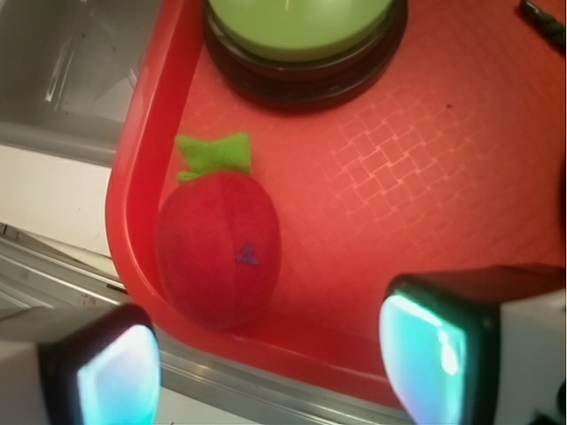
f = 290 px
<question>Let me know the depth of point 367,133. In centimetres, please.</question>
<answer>11.9 centimetres</answer>
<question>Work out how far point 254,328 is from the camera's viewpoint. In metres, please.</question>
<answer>0.111 metres</answer>
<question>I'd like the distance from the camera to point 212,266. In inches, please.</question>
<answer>3.3 inches</answer>
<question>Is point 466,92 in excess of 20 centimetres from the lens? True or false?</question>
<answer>false</answer>
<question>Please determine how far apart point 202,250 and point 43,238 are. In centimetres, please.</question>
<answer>11.2 centimetres</answer>
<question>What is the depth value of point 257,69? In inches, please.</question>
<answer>4.2 inches</answer>
